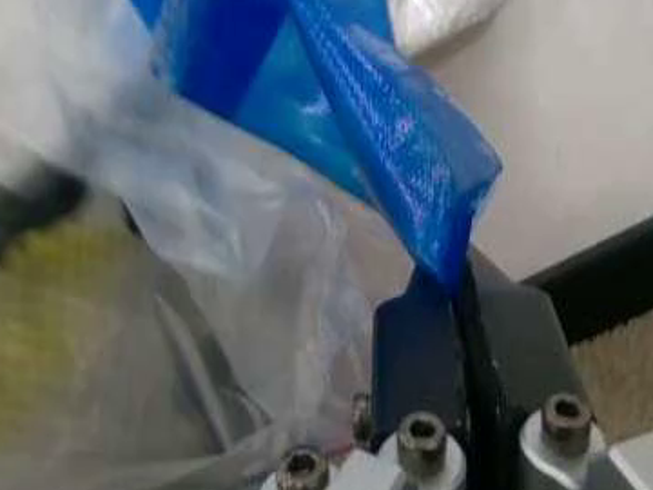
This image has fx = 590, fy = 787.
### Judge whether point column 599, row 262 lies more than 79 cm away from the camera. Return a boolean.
False

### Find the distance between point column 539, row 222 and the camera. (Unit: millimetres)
372 mm

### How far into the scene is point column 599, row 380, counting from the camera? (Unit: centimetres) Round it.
37 cm

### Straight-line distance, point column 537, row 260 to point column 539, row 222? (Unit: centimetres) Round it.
2 cm

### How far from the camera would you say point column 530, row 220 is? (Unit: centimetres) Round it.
37 cm

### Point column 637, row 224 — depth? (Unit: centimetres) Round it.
36 cm

